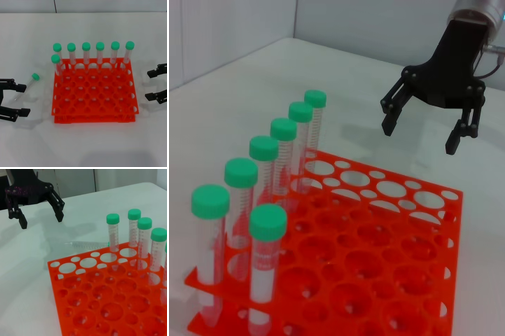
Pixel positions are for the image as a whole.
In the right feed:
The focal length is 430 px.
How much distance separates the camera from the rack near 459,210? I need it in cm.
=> Roughly 37.7 centimetres.
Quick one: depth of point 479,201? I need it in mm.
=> I'd say 504 millimetres.
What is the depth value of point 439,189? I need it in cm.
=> Approximately 40.4 centimetres.
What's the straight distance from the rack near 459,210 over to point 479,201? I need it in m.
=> Somewhere around 0.140 metres.
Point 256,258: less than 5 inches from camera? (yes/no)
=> No.
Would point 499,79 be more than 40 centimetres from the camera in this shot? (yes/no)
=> Yes.
